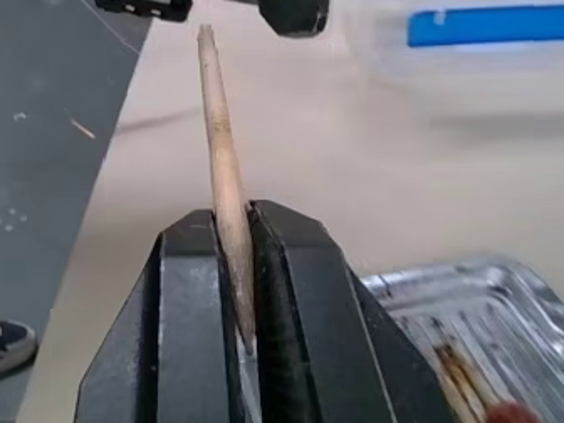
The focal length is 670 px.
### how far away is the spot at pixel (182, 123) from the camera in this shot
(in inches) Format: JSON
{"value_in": 16.2}

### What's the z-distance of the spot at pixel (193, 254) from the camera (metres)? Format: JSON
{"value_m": 0.076}

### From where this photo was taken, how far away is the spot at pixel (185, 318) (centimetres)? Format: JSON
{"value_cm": 6.7}

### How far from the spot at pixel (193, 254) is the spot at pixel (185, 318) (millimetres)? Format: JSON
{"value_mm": 10}

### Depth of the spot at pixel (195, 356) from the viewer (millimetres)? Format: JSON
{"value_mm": 64}

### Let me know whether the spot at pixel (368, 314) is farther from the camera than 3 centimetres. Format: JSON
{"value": true}

